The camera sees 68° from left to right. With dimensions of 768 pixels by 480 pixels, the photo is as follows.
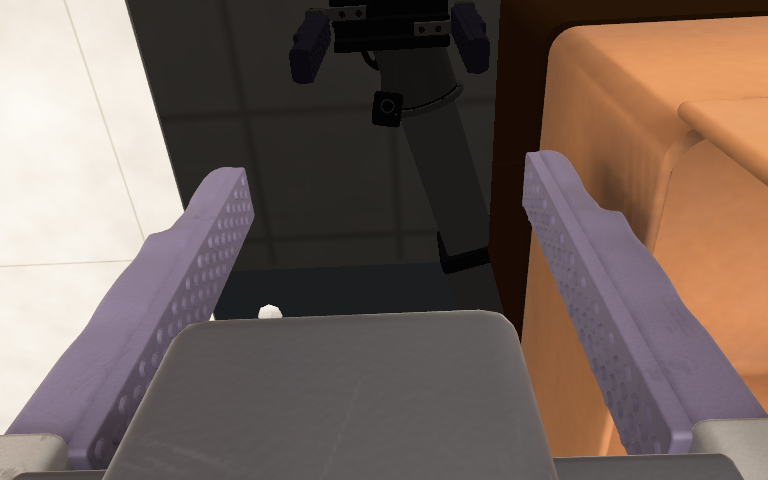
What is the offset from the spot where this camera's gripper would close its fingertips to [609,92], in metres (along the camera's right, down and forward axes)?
(0.062, -0.024, -0.012)

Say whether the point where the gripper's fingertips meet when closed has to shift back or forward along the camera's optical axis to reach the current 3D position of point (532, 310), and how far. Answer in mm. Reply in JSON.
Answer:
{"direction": "forward", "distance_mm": 90}

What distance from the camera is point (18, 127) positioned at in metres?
1.05

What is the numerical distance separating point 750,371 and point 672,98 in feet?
0.74

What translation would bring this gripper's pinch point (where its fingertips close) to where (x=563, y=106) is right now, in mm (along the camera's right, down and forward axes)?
(62, -30, 28)

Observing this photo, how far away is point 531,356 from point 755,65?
154 mm

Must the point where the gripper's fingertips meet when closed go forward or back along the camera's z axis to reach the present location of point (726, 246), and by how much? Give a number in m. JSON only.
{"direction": "forward", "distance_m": 0.089}

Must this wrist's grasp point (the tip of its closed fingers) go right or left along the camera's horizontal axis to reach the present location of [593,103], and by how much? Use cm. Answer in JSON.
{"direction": "right", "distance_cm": 6.1}

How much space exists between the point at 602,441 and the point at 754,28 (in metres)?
0.14

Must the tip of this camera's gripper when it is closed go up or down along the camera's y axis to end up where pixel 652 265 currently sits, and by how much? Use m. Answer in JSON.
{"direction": "down", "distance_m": 0.021}

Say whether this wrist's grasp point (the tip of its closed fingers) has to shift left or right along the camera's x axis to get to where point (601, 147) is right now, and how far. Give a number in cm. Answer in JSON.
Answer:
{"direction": "right", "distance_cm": 6.1}

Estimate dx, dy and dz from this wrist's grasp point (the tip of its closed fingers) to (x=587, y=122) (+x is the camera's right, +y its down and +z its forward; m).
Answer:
(0.061, -0.019, 0.003)

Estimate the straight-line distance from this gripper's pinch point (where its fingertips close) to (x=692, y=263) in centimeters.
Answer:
17.3

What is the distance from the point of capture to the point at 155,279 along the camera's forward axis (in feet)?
0.38

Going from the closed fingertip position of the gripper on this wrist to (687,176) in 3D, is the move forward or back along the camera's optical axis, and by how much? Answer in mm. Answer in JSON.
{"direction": "forward", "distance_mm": 72}

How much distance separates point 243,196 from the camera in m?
0.16

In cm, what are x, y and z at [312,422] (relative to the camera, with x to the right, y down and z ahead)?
(-0.5, 1.3, 4.1)

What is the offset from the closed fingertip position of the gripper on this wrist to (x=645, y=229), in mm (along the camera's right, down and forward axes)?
(61, 14, -35)

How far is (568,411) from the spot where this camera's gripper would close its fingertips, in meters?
0.11

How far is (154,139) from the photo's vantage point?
1.06 m
